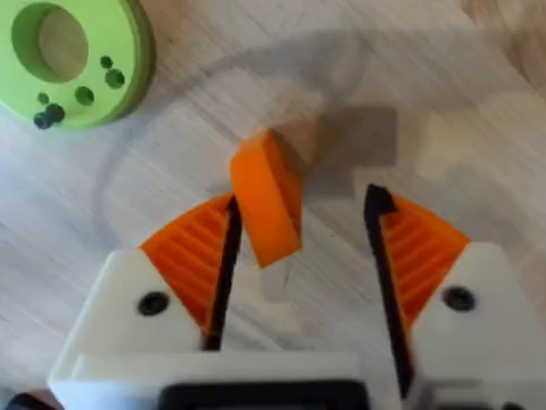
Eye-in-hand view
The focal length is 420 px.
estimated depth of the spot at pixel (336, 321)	28.5 cm
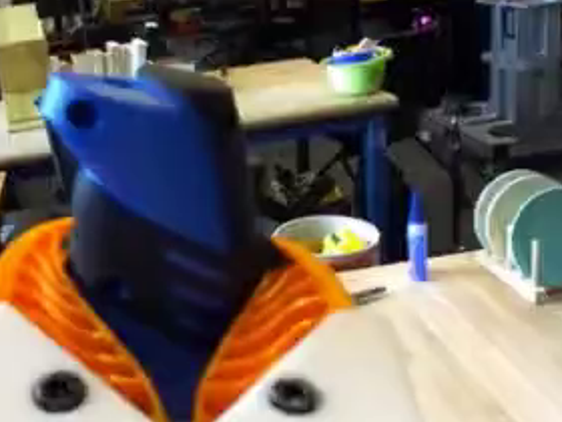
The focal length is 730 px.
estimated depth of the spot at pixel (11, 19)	227.3 cm
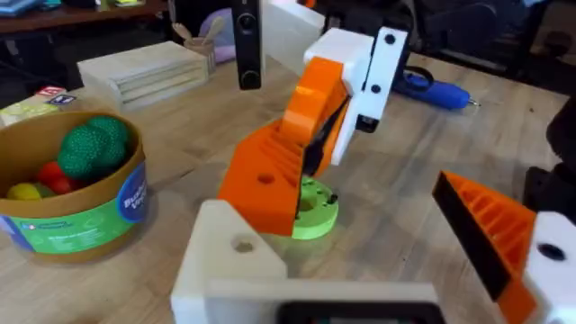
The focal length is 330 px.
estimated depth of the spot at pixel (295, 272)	32.7 cm
